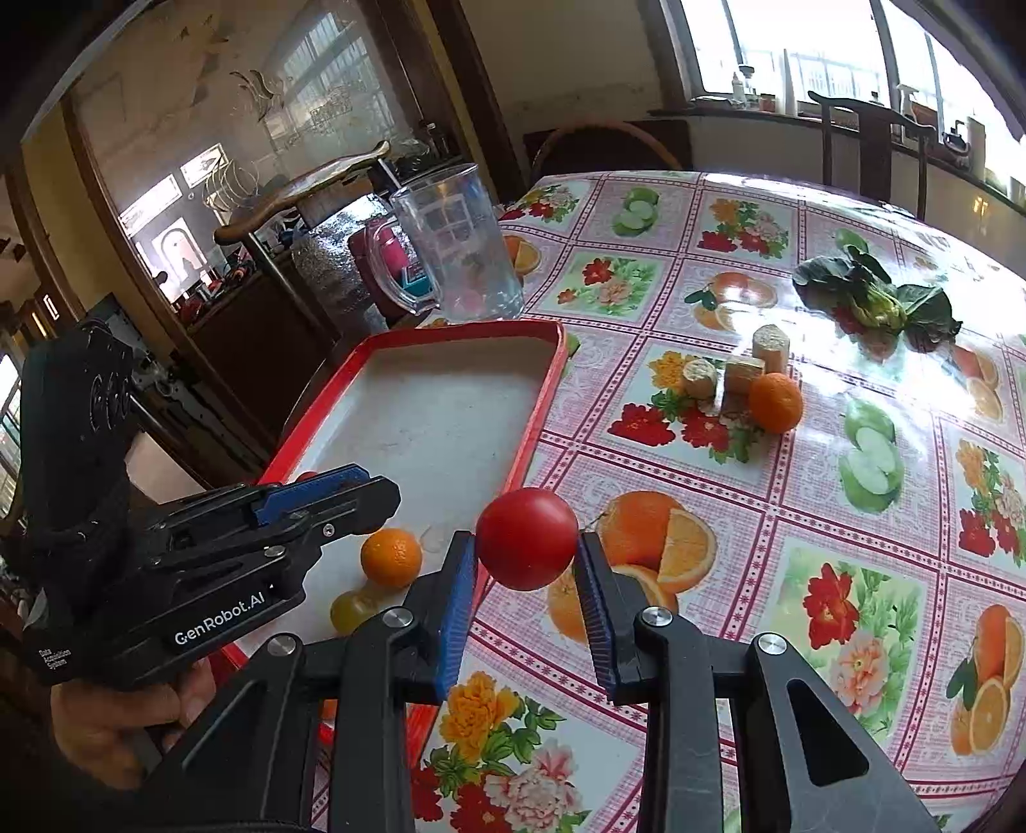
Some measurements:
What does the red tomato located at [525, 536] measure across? 1.3 inches
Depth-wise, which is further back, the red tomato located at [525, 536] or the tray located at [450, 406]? the tray
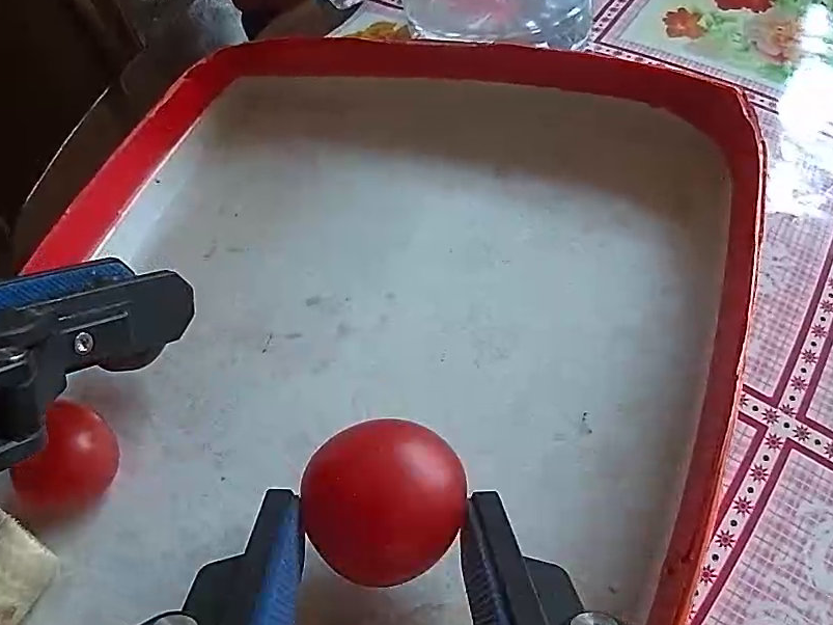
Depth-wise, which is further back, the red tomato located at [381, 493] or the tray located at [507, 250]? the tray
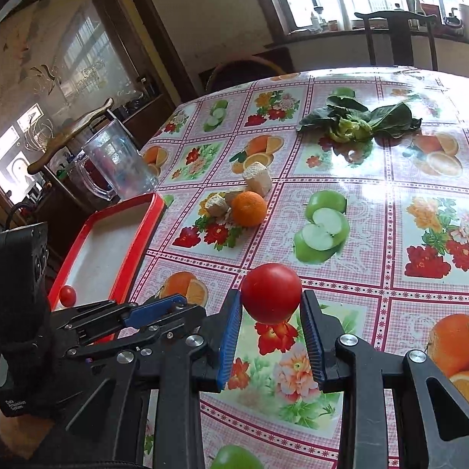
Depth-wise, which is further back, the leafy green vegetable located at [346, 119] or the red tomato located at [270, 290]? the leafy green vegetable
